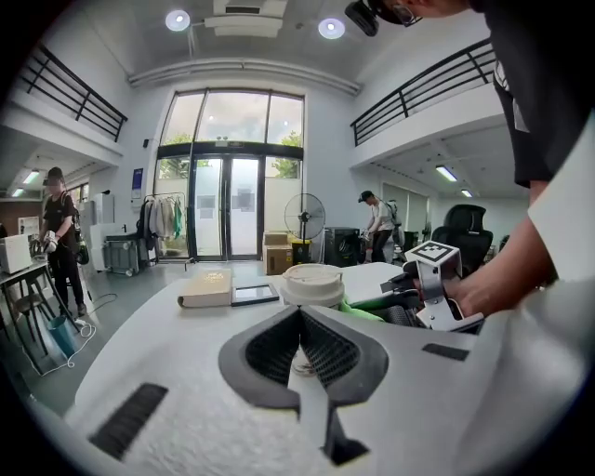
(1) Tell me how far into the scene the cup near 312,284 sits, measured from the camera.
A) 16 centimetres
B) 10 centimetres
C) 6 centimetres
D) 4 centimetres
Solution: A
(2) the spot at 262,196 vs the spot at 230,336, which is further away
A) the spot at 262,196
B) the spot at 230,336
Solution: A
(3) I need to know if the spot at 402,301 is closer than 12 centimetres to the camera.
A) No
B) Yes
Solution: A
